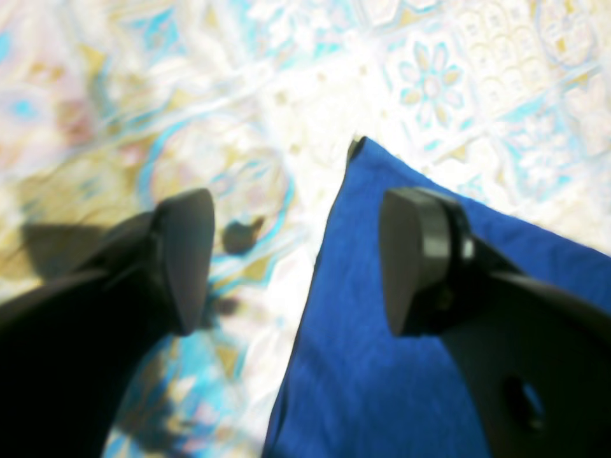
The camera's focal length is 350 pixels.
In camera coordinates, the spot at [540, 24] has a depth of 30.6 cm.
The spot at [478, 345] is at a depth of 7.7 cm.
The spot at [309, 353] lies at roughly 21.8 cm from the camera.
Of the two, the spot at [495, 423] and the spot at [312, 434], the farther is the spot at [312, 434].
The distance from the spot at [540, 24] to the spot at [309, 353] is 34.6 cm.
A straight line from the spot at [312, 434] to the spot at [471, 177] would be 21.9 cm long.
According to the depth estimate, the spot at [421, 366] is 24.4 cm from the camera.
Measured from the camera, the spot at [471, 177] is 27.1 cm away.
